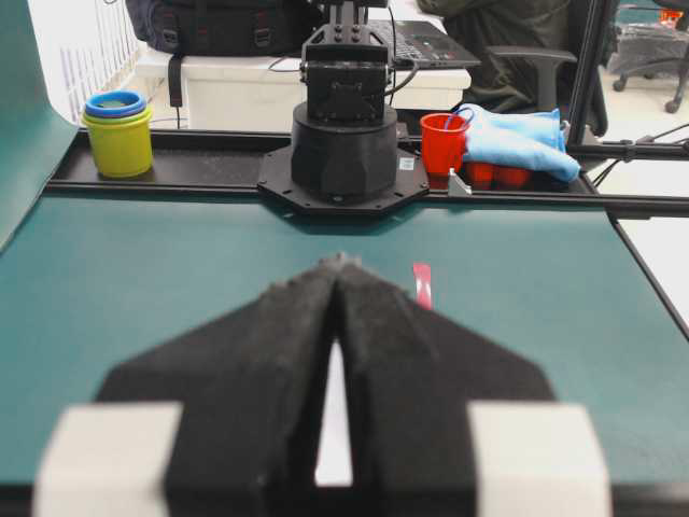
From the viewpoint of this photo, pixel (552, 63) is 1484 millimeters away.
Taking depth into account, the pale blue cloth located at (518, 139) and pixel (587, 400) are 401 millimeters apart.
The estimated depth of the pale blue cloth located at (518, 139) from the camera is 849 millimeters.
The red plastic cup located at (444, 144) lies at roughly 843 millimeters from the camera.
